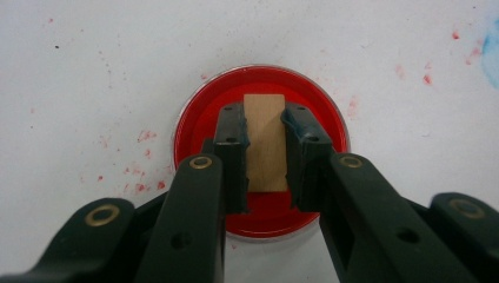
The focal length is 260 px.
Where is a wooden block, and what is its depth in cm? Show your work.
Position in the image: (264, 105)
Opposite edges: (263, 95), (267, 192)
Span in the image = sqrt((267 - 263)^2 + (192 - 95)^2) = 97 px
Real span: about 4.0 cm
Distance from the camera = focal length * real span / span in the image = 260 * 4.0 / 97 = 10.7 cm
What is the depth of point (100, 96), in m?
0.131
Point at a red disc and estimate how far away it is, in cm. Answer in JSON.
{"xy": [271, 221], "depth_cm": 10.8}
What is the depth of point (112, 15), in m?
0.139
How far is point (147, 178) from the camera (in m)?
0.124
